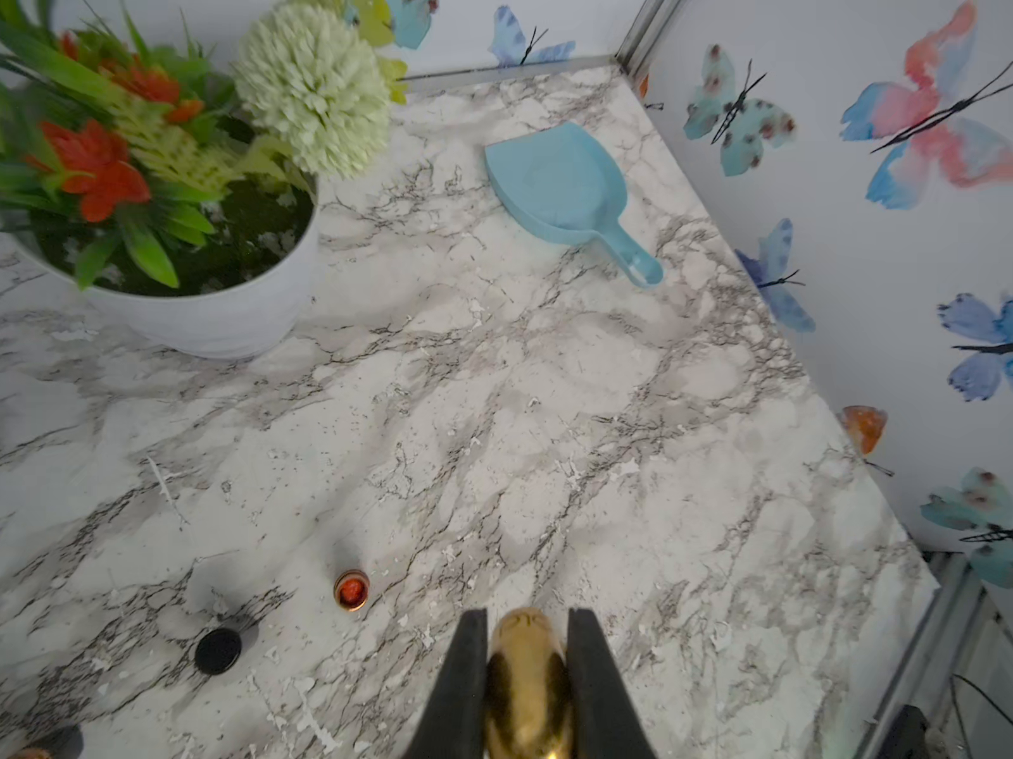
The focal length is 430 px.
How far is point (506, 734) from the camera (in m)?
0.062
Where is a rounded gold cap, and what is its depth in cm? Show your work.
Pixel: (526, 672)
Edge pixels: (487, 683), (570, 683)
Span in pixels = 570 − 487 = 83 px
Actual span ≈ 1.4 cm
Distance = focal length × actual span / span in pixels = 430 × 1.4 / 83 = 7.3 cm
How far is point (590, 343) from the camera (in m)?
0.403
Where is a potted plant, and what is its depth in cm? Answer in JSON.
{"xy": [213, 308], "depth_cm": 19.7}
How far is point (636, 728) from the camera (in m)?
0.060
